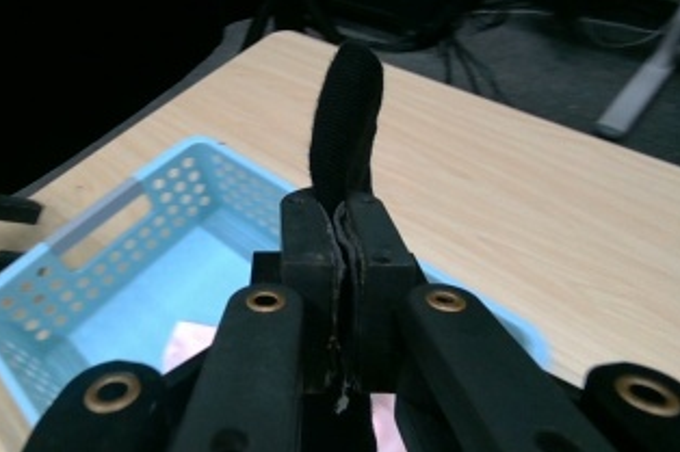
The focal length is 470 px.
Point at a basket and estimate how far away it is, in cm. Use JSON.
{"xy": [81, 310], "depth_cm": 36.5}
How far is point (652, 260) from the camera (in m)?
0.353
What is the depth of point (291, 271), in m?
0.079
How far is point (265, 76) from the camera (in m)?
0.576
